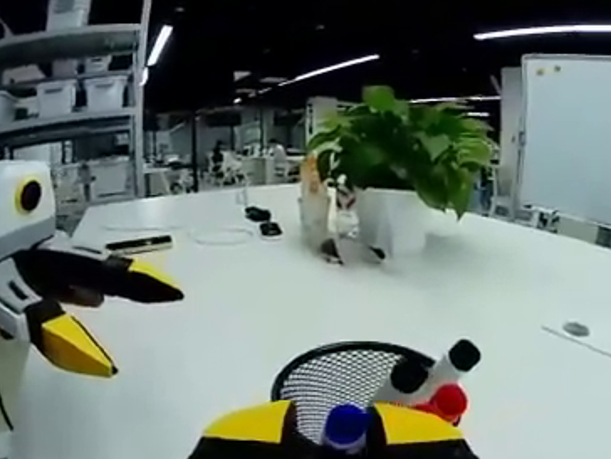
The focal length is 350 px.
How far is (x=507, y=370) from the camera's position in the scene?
29.9cm

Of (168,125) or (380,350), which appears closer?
(380,350)

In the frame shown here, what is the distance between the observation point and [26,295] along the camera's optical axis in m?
0.176

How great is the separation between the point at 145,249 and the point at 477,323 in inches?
26.65

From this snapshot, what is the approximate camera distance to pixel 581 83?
2.981 ft

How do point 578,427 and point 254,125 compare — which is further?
point 254,125

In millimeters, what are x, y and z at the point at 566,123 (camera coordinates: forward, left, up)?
(1002, -955, 404)

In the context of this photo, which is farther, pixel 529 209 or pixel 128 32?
pixel 128 32

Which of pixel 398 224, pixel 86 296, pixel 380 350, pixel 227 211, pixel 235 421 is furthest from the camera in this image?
pixel 227 211

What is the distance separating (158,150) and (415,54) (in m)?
4.117

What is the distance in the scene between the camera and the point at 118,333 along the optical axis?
0.401 metres

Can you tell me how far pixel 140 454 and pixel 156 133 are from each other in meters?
5.313

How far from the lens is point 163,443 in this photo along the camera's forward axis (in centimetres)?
22.6

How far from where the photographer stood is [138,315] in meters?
0.454

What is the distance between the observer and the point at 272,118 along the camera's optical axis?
220.16 inches

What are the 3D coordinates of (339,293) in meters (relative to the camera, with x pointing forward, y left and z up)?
(0.520, -0.051, -0.095)

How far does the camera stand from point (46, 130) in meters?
2.009

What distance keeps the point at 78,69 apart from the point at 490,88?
208.55 inches

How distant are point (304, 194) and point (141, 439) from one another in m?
0.679

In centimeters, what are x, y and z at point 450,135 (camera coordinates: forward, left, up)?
(60.8, -27.0, 17.8)

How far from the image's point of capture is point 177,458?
8.20 inches

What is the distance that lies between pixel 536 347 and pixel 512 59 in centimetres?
523.0

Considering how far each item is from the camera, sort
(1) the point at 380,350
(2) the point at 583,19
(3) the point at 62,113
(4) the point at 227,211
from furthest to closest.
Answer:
1. (2) the point at 583,19
2. (3) the point at 62,113
3. (4) the point at 227,211
4. (1) the point at 380,350
